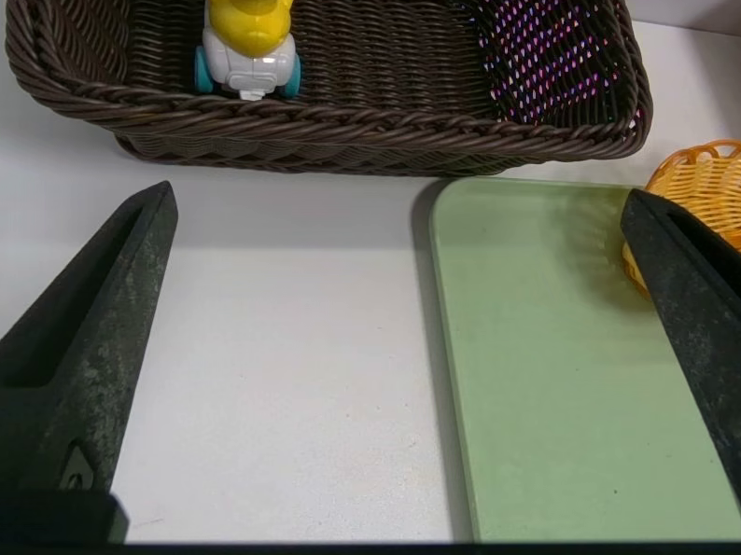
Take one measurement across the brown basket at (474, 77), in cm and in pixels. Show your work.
Real span ~ 29.7 cm
Edges: (6, 29), (631, 29)
Apparent span = 631 - 6 = 625 px
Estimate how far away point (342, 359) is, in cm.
31.2
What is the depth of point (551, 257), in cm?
36.9
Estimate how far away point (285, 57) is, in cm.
32.2
